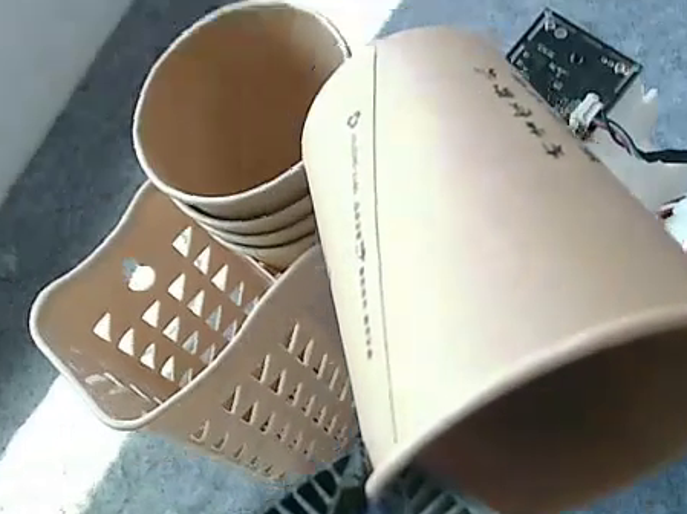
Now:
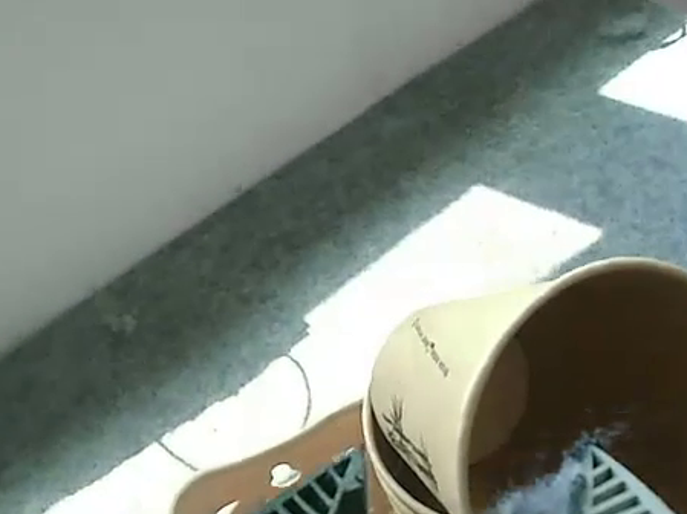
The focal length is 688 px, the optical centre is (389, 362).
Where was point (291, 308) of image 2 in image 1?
hidden
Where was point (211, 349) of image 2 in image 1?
hidden
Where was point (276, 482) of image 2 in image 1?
[135, 286]
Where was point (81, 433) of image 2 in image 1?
[9, 372]
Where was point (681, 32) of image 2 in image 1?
out of view
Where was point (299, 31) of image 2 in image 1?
out of view
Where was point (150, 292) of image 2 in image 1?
[19, 228]
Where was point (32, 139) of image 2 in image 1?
out of view
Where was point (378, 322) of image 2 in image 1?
hidden
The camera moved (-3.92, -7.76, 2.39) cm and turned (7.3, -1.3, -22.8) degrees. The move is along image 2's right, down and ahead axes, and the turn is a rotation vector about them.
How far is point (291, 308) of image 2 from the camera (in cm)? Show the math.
In image 1: hidden, so can't triangulate
Depth ≈ 47.9 cm
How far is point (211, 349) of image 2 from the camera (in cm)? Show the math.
In image 1: hidden, so can't triangulate
Depth ≈ 46.6 cm
